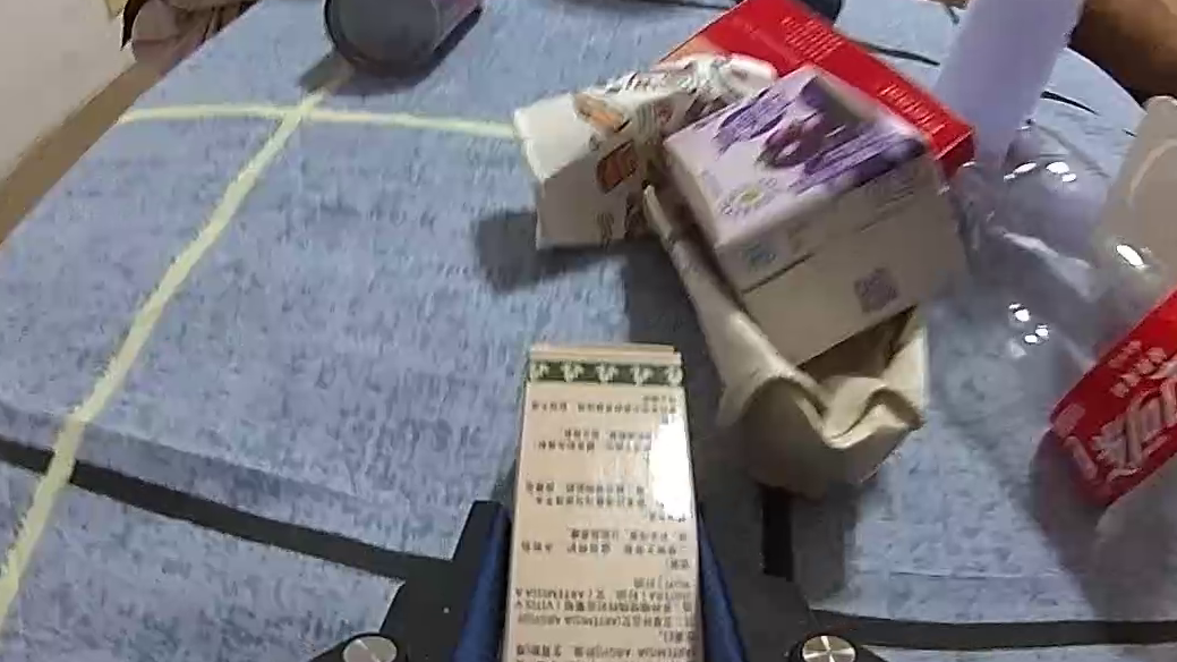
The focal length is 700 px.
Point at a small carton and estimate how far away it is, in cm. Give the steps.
Location: (605, 535)
Edges: (510, 543), (698, 540)
Span in the image = sqrt((698 - 510)^2 + (543 - 540)^2) = 188 px
Real span: about 2.8 cm
Depth = focal length * real span / span in the image = 700 * 2.8 / 188 = 10.4 cm
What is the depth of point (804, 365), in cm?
14.5
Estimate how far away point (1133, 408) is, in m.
0.126
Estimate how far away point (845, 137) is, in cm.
14.0
